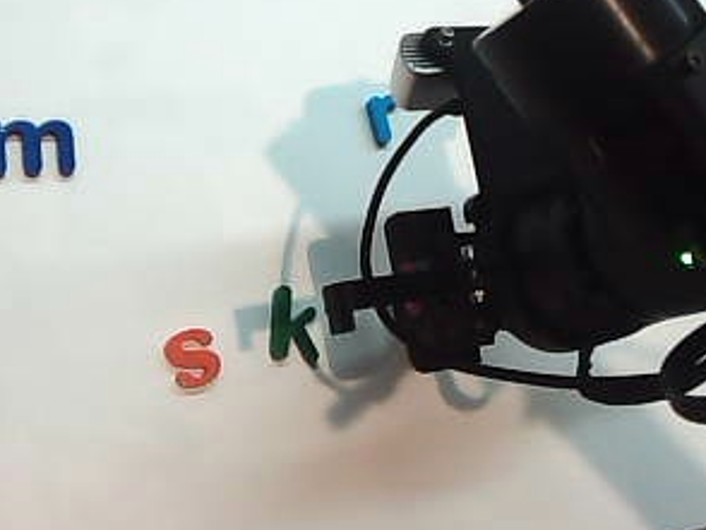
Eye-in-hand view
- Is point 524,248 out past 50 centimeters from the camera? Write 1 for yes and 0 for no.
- 0
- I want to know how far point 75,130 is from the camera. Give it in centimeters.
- 46.3 centimeters
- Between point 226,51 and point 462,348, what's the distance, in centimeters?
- 18.7 centimeters
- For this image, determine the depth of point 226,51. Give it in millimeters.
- 497 millimeters
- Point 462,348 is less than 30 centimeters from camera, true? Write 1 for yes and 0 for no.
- 0
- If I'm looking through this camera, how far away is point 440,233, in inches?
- 15.8 inches
